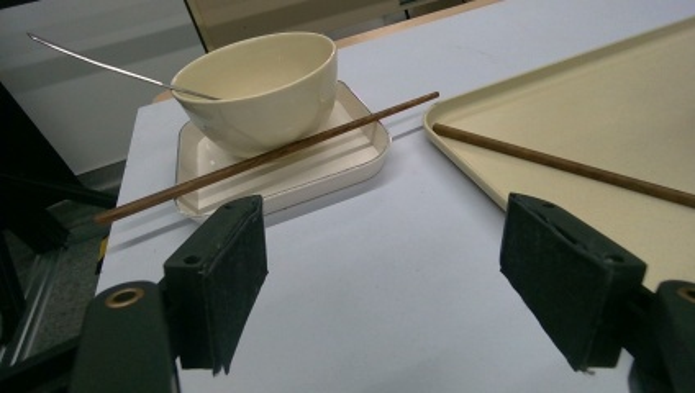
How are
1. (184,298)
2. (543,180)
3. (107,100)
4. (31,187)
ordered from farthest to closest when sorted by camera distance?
(107,100), (31,187), (543,180), (184,298)

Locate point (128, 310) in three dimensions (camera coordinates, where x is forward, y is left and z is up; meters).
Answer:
(0.061, 0.038, -0.020)

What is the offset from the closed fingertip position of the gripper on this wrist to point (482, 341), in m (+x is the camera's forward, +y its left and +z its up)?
(0.038, -0.047, -0.055)

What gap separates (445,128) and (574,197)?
9.7cm

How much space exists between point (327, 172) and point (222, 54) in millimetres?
139

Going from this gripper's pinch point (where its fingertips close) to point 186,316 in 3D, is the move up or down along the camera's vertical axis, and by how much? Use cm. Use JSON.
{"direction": "down", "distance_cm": 1.7}

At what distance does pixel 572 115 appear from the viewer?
256mm

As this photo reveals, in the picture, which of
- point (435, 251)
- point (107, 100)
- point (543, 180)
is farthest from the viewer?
point (107, 100)

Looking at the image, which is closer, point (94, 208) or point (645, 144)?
point (645, 144)

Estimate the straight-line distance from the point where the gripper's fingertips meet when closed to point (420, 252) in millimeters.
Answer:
87

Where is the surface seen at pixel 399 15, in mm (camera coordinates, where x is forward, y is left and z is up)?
(1603, -238, 818)

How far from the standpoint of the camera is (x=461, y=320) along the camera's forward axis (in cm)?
15.9

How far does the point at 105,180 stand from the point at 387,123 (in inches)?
60.03

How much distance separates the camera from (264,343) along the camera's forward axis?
0.546 ft

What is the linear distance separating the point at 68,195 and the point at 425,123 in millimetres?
1325

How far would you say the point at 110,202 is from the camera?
1.209 meters

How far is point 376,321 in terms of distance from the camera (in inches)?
6.50

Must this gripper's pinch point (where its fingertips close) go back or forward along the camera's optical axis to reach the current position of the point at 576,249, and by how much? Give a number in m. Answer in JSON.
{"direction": "back", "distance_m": 0.043}

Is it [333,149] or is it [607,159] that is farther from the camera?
[333,149]

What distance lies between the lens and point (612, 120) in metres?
0.245

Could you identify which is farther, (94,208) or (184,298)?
(94,208)

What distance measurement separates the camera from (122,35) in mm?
1167

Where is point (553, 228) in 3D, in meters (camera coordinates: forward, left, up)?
(0.077, -0.045, -0.007)

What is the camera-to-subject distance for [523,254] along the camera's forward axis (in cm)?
8.7

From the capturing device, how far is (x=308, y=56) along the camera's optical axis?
29.0 cm

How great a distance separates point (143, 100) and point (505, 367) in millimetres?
1482

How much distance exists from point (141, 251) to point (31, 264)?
4.362ft
